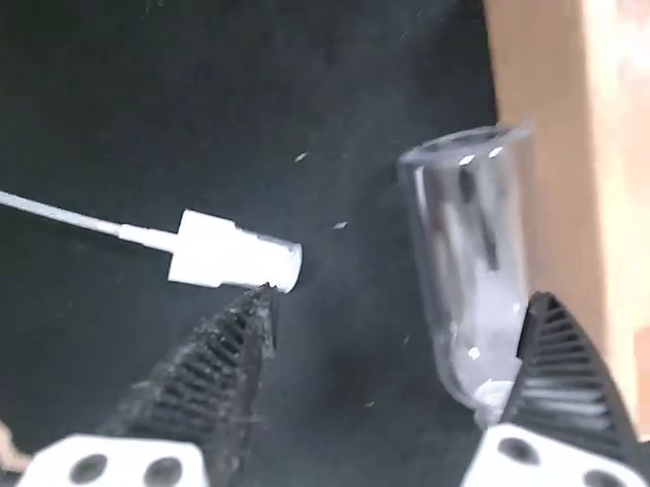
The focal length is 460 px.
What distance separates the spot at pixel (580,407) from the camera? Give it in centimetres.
9 cm
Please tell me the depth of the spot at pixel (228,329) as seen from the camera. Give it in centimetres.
11 cm
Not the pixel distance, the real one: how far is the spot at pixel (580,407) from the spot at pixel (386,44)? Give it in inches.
5 in
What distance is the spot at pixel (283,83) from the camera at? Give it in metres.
0.15 m
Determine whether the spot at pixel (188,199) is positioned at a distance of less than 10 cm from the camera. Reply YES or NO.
NO
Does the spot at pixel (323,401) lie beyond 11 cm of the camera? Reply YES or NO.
YES
